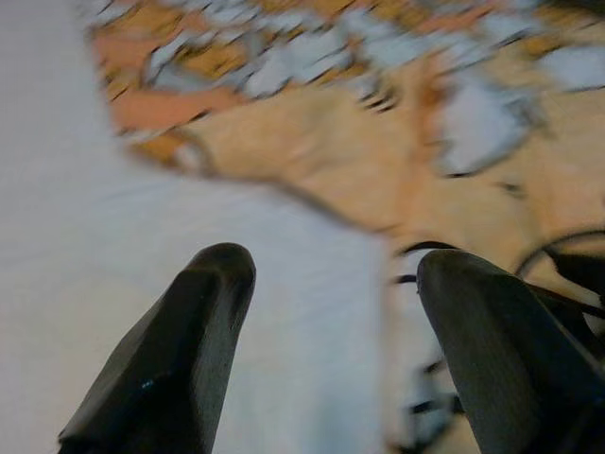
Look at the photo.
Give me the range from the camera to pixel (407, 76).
417 millimetres
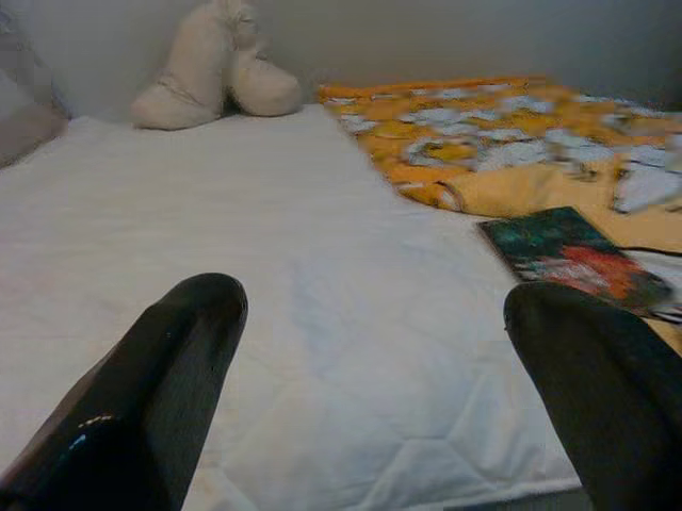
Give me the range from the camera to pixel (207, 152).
935 millimetres
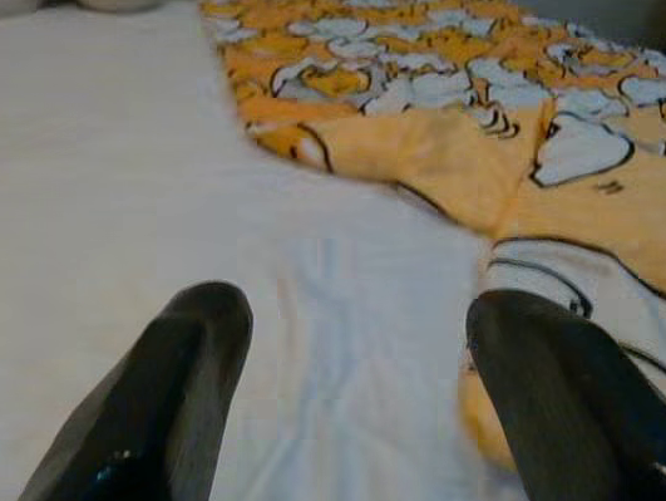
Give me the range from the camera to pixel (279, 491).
286 millimetres
